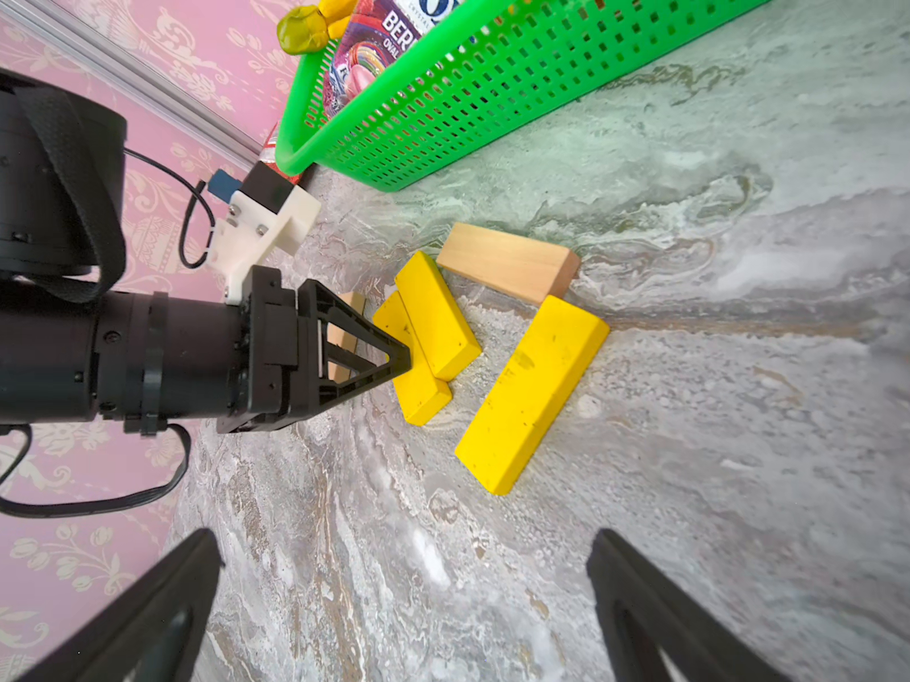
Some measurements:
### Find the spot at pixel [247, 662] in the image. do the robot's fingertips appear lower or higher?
higher

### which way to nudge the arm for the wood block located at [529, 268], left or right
right

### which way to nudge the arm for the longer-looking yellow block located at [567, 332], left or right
right

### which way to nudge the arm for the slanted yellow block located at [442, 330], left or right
right

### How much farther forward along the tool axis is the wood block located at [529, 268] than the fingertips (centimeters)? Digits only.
13.4

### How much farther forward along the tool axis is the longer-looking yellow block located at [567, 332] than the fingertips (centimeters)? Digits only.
9.6

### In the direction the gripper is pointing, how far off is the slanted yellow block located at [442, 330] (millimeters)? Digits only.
150

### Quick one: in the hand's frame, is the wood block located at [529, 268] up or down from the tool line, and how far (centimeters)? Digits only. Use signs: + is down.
-2.6

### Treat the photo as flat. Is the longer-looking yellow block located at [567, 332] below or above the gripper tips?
above

